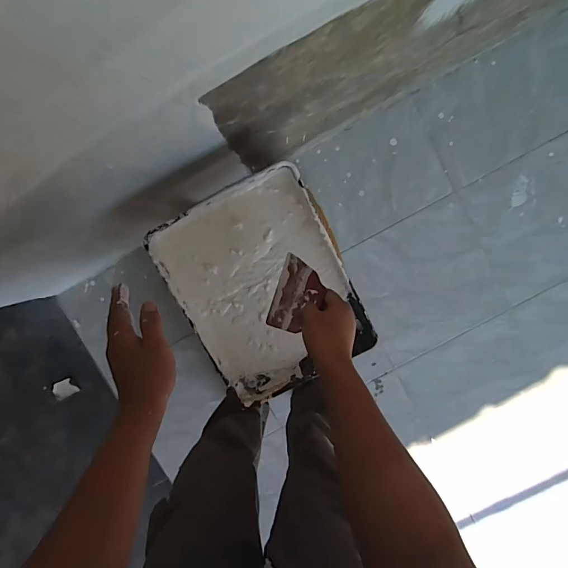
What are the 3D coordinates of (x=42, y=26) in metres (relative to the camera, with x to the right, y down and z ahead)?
(-0.140, -0.149, 0.224)

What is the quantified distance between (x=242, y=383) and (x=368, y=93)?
0.651 meters

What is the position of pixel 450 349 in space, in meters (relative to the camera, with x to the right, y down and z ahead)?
(0.505, 0.199, 1.173)

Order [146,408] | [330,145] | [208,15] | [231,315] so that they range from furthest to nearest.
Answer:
1. [330,145]
2. [231,315]
3. [146,408]
4. [208,15]

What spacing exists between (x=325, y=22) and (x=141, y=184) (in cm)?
37.4

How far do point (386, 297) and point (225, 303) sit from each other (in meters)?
0.626

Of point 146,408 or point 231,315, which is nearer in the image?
point 146,408

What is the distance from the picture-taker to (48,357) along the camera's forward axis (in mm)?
1257

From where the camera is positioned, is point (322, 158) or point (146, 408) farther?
point (322, 158)

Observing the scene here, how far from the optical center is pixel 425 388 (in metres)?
1.190

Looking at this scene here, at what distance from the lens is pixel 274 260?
0.694 metres

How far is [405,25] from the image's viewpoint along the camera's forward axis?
54.0cm

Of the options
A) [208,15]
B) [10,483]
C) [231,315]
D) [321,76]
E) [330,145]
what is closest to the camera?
[208,15]

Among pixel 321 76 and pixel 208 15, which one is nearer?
pixel 208 15

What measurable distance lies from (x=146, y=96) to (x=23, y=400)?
1303 millimetres

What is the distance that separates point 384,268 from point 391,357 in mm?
276

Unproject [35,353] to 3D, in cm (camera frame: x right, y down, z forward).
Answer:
(-80.3, 22.3, 125.2)

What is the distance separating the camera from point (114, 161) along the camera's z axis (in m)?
0.479

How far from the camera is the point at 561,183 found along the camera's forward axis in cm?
113.4

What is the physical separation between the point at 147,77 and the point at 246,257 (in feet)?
1.251

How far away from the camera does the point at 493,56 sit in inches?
41.24

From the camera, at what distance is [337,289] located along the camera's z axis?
69.2 centimetres

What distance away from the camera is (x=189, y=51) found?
1.082ft
